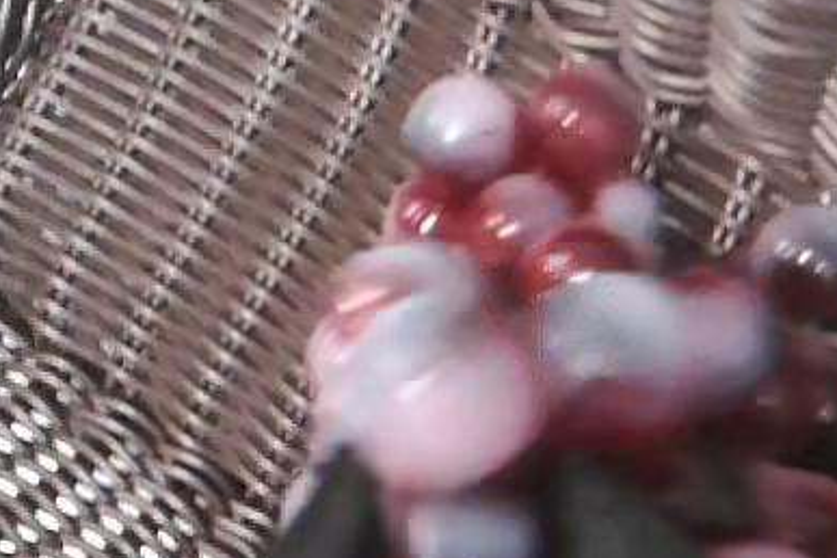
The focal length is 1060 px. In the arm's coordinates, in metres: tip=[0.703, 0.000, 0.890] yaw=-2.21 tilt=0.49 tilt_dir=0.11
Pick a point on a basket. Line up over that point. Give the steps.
Basket: pixel (111, 152)
Where the gripper would land: (474, 529)
Error right in the picture ~ -0.144 m
Error up in the picture ~ 0.054 m
Picture right, in the arm's axes = (cos(yaw), sin(yaw)) = (cos(-2.21), sin(-2.21)) = (-0.597, -0.803)
Picture up, in the arm's axes = (-sin(yaw), cos(yaw)) = (0.803, -0.597)
Move = error right * picture right + error up * picture up = -0.144 * (-0.597, -0.803) + 0.054 * (0.803, -0.597) = (0.129, 0.083) m
Target = tip + move = (0.703, 0.000) + (0.129, 0.083) = (0.832, 0.083) m
Length of the move = sqrt(0.129**2 + 0.083**2) = 0.153 m
Lined up already (within 0.02 m)? 0.153 >= 0.02, so no
